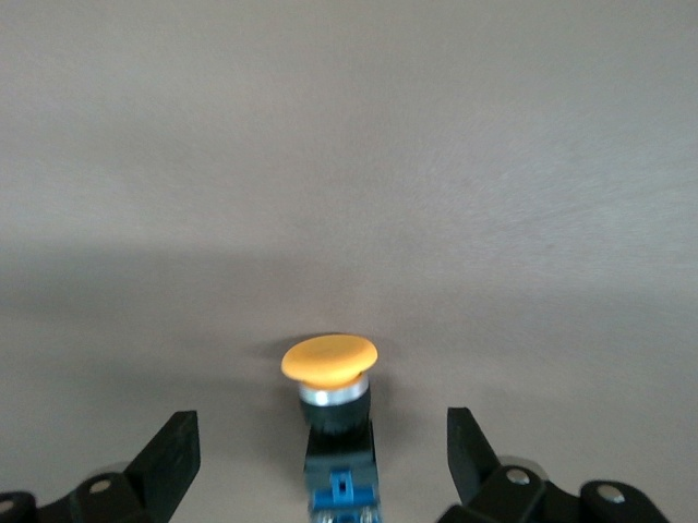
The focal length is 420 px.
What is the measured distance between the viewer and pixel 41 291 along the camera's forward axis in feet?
0.641

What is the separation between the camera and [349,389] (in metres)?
0.166

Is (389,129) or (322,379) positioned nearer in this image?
(322,379)

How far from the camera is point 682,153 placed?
190 millimetres

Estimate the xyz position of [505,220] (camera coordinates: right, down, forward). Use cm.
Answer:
(7.0, -1.9, 19.2)

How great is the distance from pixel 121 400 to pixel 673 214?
0.270 m

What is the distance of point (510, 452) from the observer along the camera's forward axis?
198 mm

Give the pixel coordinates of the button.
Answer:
(332, 409)

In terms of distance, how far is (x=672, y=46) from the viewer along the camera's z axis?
0.614 feet

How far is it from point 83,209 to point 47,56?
7.1cm

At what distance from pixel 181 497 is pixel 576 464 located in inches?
6.87

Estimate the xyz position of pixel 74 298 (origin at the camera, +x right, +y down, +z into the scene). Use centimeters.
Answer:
(-12.9, 1.6, 19.5)

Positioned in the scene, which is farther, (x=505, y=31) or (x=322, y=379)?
(x=505, y=31)

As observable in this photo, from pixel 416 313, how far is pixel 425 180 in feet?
0.199

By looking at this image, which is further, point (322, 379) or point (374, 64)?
point (374, 64)

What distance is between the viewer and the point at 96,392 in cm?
19.8

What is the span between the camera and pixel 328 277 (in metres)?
0.194

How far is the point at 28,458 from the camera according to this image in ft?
0.656
